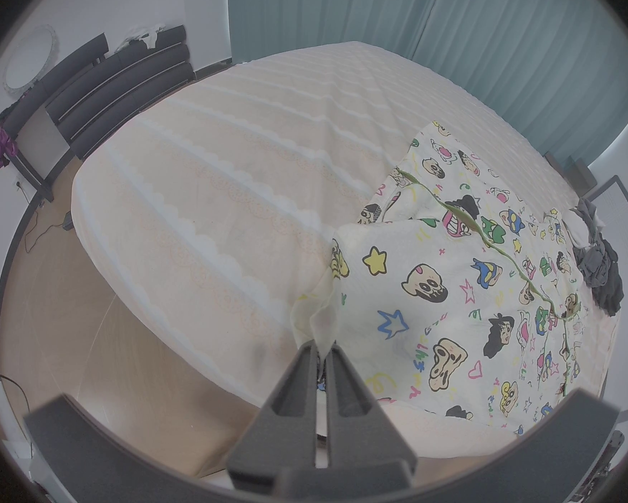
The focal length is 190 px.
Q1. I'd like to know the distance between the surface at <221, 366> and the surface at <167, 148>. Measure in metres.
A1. Around 0.267 metres.

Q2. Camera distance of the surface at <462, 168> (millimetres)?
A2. 236 millimetres.

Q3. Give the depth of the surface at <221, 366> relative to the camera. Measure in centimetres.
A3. I'd estimate 12.5 centimetres.

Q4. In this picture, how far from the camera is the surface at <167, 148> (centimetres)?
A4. About 19.0 centimetres.

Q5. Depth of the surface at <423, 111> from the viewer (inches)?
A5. Roughly 12.8 inches.

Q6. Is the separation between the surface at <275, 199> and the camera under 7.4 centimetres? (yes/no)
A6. No.

